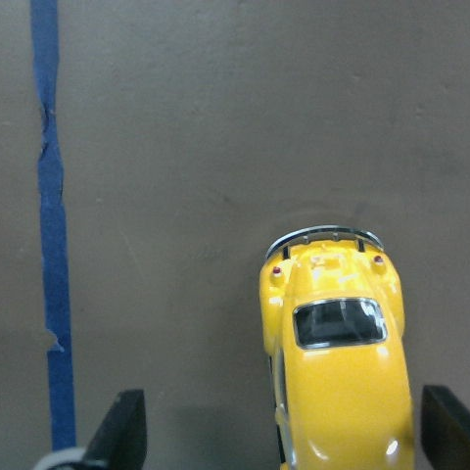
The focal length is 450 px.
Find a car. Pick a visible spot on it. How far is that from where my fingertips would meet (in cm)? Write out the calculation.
Where the fingertips would meet: pixel (281, 402), depth ≈ 16.0 cm
Car: pixel (330, 288), depth ≈ 14.3 cm
Forward = object depth − fingertip depth = 14.3 − 16.0 = -1.7 cm
Right of the fingertips ≈ 1.4 cm
Down from the fingertips ≈ -4.2 cm
Total distance = √(forward² + right² + down²) = √((-1.7)² + 1.4² + (-4.2)²) = 4.7 cm
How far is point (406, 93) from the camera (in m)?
0.162
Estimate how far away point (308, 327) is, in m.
0.138
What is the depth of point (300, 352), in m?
0.136
